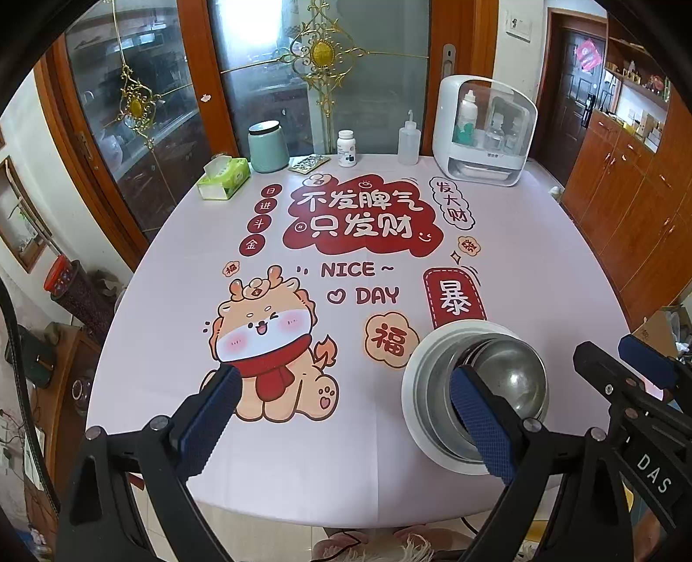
Which sits in front relative to the camera, the cartoon dragon @ (266, 347) or the surface at (371, 248)? -> The cartoon dragon @ (266, 347)
Can you tell if the blister pack @ (309, 163) is closer to the camera than the surface at (250, 271)? -> Nope
Where along the depth axis is the surface at (173, 309), counting from the camera (millimeters)? -> 429 millimetres
Check whether the surface at (554, 176) lies at a greater depth than the surface at (361, 518). -> Yep
Depth reading at the surface at (189, 324) (millimeters)? -> 409 millimetres
Could you tell me how far apart the surface at (371, 248) and the blister pack @ (309, 163) really are (millimeters)? -> 388 millimetres
Give me the range from the camera to the surface at (492, 493). In millimeters, please. -> 228 millimetres
How far would I have to move to get from the surface at (492, 493) to the cartoon dragon @ (266, 347) in a straight line (millimeters)? -> 391 millimetres
